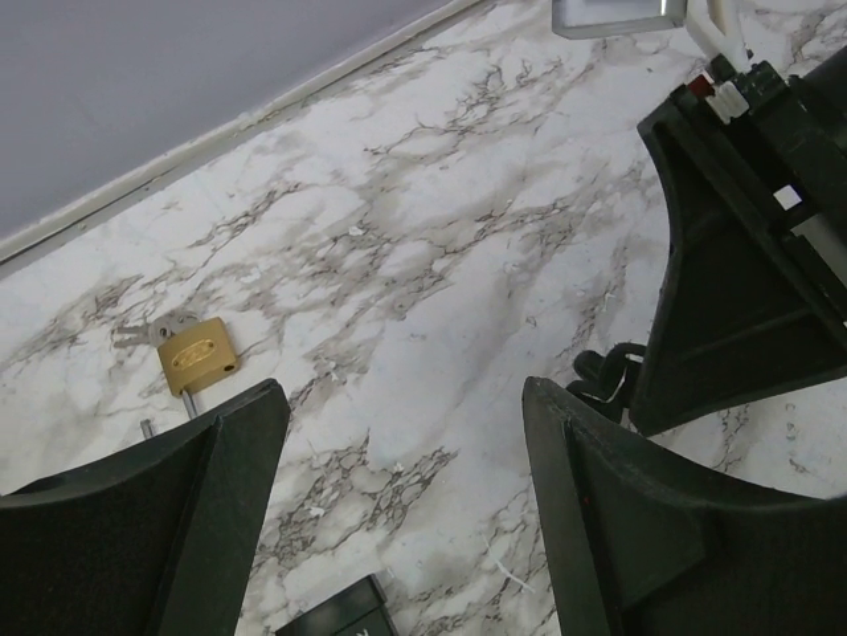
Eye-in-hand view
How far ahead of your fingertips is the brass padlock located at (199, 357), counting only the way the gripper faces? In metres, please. 0.126m
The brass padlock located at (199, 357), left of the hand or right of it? left
